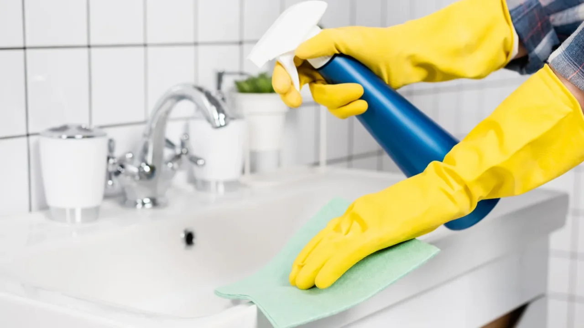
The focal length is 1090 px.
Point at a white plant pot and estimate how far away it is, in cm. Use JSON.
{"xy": [262, 119], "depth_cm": 147.4}
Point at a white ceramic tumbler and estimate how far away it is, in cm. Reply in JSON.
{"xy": [73, 171], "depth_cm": 117.7}
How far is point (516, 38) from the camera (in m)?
1.170
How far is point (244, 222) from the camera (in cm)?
133.3
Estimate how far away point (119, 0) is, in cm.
130.0
